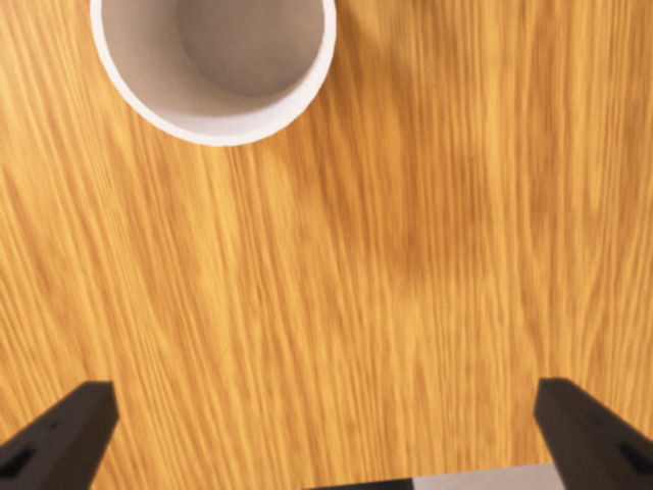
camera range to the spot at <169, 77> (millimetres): 224
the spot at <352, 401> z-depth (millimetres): 343
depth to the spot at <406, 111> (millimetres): 280
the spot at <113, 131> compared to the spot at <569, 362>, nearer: spot at <113, 131>
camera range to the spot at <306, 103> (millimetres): 180
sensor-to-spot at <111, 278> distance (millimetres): 312
